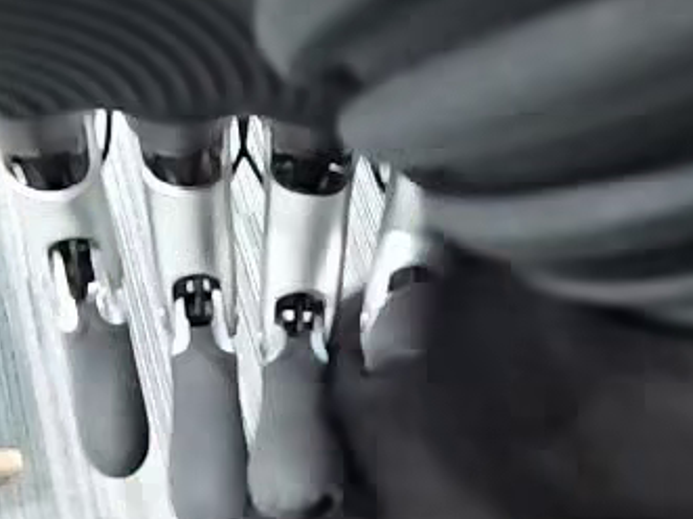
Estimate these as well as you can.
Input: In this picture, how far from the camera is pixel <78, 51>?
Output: About 7.4 centimetres
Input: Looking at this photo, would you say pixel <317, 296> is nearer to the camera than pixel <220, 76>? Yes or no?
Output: No
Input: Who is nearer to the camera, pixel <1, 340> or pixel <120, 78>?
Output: Pixel <120, 78>
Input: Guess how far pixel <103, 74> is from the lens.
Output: About 7.8 centimetres
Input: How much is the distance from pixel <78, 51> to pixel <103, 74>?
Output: About 0.4 centimetres
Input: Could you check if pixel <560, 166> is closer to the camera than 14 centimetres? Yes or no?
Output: Yes
